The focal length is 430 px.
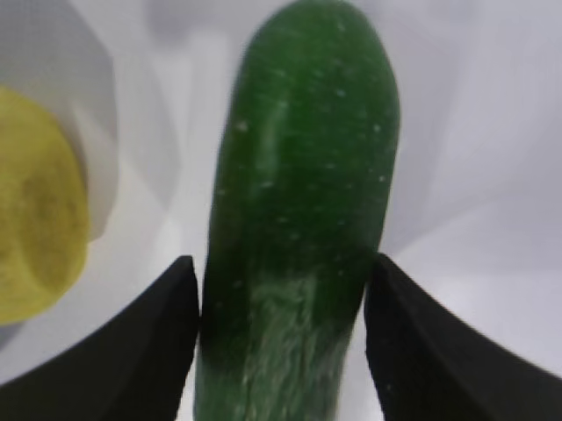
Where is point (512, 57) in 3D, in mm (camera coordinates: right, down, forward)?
(69, -41, 130)

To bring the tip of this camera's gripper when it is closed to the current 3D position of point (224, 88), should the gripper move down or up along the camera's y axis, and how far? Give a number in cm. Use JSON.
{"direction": "up", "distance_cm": 6.1}

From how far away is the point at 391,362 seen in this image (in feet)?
0.311

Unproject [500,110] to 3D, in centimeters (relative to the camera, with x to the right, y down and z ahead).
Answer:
(6.7, -2.6, 13.4)

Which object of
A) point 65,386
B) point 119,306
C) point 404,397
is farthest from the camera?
point 119,306

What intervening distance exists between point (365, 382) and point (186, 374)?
90 millimetres

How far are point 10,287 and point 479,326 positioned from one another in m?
0.156

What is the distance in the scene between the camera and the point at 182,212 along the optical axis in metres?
0.160

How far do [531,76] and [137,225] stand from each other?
0.467ft

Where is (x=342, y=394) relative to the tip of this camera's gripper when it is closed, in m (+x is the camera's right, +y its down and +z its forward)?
(0.025, 0.054, 0.052)

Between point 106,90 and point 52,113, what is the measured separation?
0.022 m

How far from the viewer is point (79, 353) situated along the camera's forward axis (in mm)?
73

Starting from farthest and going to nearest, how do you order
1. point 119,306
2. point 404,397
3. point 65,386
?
1. point 119,306
2. point 404,397
3. point 65,386

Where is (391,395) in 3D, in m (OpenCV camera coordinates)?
(0.024, 0.044, 0.095)

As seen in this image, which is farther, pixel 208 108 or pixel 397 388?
pixel 208 108

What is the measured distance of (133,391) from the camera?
0.069m

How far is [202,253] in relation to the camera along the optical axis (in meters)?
0.163

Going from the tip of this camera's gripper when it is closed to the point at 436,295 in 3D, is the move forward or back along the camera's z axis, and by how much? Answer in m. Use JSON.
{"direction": "forward", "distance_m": 0.034}

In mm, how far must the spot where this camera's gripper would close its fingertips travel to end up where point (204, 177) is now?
53

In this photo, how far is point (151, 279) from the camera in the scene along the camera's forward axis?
170 millimetres

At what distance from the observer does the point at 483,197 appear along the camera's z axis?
0.468 feet

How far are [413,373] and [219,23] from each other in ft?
0.375

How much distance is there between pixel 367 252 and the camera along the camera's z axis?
10.5 centimetres

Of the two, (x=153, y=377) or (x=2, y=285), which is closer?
(x=153, y=377)

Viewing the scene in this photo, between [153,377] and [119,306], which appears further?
[119,306]

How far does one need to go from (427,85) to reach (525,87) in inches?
1.13

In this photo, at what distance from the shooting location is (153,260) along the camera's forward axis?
0.550ft
